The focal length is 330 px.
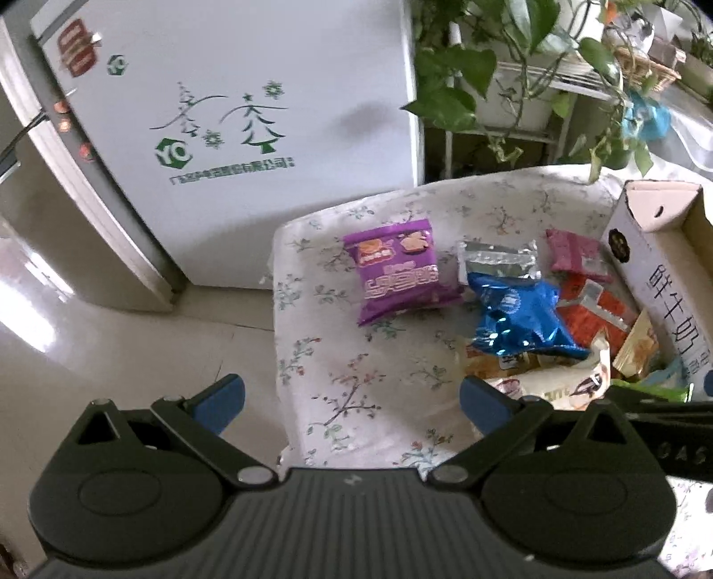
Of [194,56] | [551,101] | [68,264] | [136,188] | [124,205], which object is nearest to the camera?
[194,56]

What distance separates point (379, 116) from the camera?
0.33 meters

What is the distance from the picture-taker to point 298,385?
11.04 inches

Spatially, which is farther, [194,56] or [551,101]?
[551,101]

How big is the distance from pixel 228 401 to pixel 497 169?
884 mm

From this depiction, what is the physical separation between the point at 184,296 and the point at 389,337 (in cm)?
65.4

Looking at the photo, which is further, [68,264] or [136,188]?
[68,264]

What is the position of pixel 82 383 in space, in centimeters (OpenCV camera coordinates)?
(-75.2, 23.6, 67.5)

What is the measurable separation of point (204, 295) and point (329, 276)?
0.52 metres

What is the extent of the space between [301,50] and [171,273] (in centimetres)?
60.8

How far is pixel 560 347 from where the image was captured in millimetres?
201

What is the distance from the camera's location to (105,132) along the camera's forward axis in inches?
14.57

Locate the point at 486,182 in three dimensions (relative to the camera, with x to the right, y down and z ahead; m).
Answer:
(0.182, -0.159, 0.407)

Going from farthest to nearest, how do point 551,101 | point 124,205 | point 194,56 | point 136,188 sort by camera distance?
1. point 124,205
2. point 136,188
3. point 551,101
4. point 194,56

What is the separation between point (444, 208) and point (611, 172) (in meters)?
0.33

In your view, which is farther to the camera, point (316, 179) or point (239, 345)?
point (239, 345)

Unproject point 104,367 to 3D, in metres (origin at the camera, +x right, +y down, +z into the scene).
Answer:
(-0.662, 0.183, 0.691)

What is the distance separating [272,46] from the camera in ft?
0.87

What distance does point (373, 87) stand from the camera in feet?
0.98

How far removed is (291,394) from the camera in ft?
0.91

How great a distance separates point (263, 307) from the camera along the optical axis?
0.70 m

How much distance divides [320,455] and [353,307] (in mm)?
142

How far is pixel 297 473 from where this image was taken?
0.06 metres
